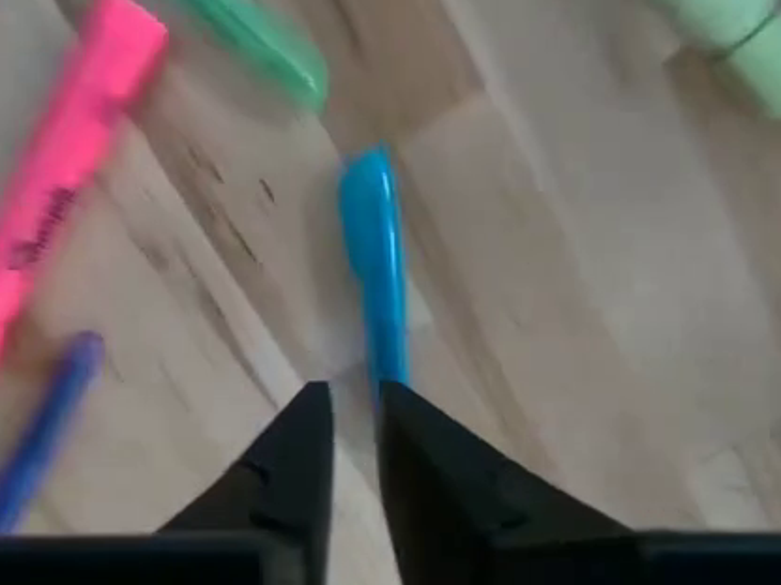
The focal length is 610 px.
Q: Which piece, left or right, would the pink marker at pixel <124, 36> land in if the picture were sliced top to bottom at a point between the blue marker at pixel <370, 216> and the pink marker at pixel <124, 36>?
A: left
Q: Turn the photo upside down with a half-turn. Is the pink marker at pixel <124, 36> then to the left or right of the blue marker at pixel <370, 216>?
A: right
